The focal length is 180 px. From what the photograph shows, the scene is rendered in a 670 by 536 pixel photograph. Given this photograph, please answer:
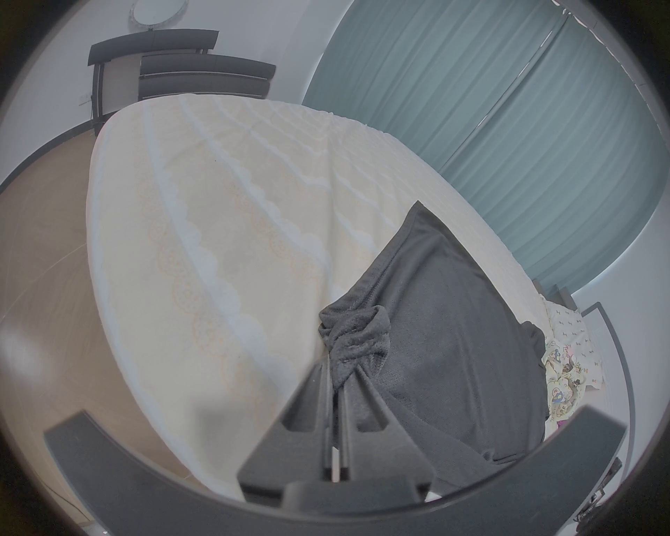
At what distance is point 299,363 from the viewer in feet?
0.328

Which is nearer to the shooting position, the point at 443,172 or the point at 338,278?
the point at 338,278

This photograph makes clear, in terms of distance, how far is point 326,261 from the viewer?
15.3 cm

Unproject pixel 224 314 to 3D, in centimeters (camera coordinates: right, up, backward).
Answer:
(-6.5, -2.7, -9.7)

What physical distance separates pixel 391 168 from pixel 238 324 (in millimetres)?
512

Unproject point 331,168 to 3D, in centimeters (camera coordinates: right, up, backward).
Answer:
(-0.4, 15.4, -25.8)

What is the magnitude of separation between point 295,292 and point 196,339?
0.227ft

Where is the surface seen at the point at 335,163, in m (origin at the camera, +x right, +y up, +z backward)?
(0.003, 0.180, -0.286)

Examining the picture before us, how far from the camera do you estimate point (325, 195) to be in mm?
202

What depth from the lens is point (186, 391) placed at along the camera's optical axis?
2.59 inches

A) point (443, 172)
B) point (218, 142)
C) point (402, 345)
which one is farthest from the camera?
point (443, 172)

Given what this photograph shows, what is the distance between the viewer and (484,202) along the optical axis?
44.33 inches

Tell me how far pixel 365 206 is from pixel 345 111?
1911mm

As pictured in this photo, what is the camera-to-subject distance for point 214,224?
12.5 centimetres

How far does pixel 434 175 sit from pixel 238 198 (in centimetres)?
102.7

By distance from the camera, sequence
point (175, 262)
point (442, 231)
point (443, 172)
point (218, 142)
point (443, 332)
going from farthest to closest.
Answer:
point (443, 172), point (442, 231), point (218, 142), point (443, 332), point (175, 262)

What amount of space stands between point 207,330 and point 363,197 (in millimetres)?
249

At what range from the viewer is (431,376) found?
0.125m

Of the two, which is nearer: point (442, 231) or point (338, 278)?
point (338, 278)

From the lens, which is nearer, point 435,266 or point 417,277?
point 417,277

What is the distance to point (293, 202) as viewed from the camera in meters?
0.181

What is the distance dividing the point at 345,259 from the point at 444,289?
0.139m

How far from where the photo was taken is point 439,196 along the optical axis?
0.548m
